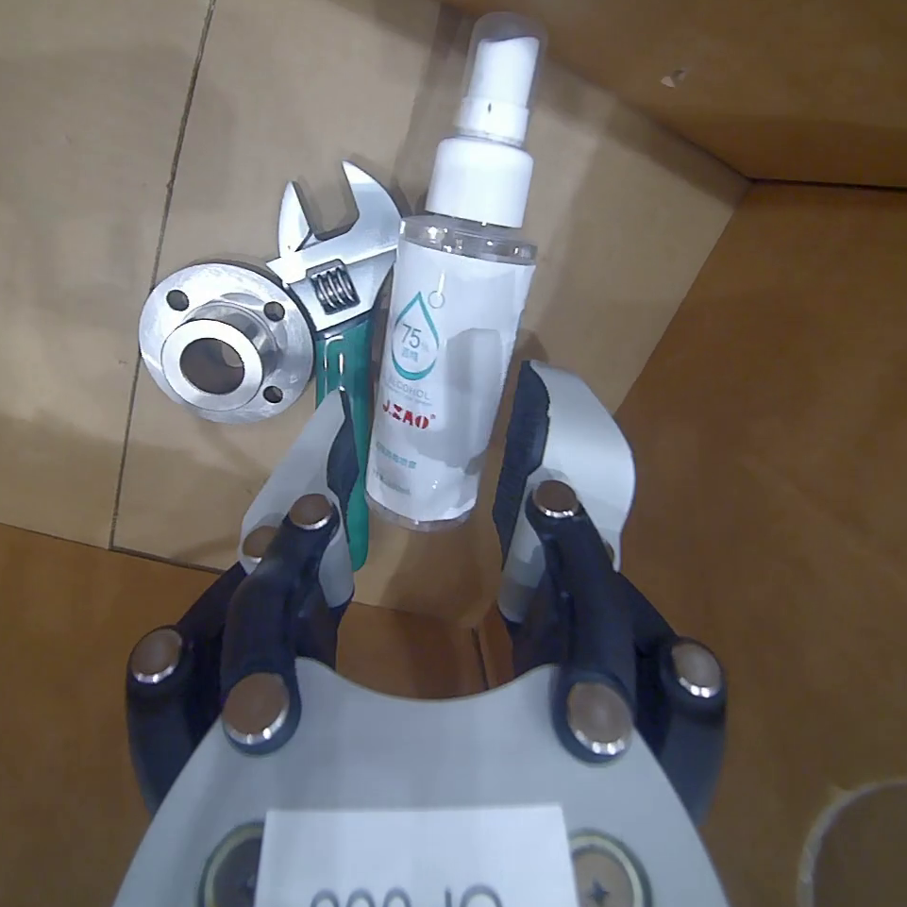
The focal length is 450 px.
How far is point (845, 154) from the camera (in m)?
0.103
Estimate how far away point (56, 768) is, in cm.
11.9
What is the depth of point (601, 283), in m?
0.156
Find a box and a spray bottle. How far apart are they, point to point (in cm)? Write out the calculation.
Box: at (843, 345), depth ≈ 10.7 cm
Spray bottle: at (446, 337), depth ≈ 12.2 cm
Difference in the image plane ≈ 10.1 cm
Depth difference = 12.2 - 10.7 = 1.5 cm
Total distance = sqrt(difference in the image plane^2 + depth difference^2) = sqrt(10.1^2 + 1.5^2) = 10.2 cm
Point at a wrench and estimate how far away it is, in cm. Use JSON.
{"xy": [327, 286], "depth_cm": 14.6}
